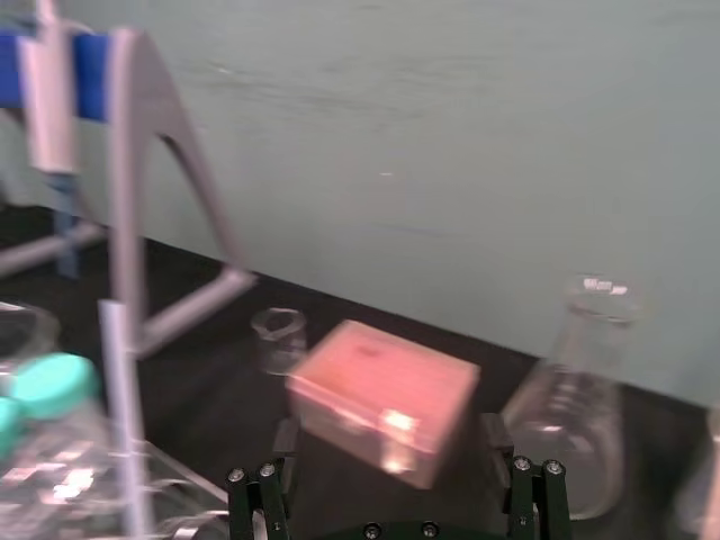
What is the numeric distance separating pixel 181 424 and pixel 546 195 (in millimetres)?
521

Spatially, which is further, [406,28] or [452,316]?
[452,316]

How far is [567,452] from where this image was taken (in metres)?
0.308

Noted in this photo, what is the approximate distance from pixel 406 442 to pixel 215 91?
2.420 ft

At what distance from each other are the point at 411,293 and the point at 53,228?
58.3 centimetres

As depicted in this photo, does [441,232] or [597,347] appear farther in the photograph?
[441,232]

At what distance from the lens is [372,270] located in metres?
0.814

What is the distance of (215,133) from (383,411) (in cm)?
71.8

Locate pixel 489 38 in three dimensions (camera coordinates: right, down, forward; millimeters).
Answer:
(157, -299, 550)

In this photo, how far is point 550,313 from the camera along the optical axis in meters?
0.681

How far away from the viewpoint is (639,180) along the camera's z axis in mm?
540

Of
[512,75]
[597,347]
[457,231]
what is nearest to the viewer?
[597,347]

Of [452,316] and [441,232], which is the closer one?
[441,232]

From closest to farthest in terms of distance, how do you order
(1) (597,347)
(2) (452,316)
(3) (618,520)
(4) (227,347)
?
(1) (597,347)
(3) (618,520)
(4) (227,347)
(2) (452,316)

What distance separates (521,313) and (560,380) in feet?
1.501

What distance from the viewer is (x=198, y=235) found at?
0.989 meters

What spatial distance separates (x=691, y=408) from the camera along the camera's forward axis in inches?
14.54

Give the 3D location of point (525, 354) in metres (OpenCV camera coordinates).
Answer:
(0.156, 0.075, 0.427)

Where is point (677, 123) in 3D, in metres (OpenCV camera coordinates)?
(0.354, -0.174, 0.496)

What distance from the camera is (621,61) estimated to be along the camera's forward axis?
49.6cm

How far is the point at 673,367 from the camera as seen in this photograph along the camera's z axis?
626mm

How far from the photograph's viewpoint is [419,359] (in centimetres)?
34.5

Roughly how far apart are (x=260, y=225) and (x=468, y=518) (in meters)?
0.721
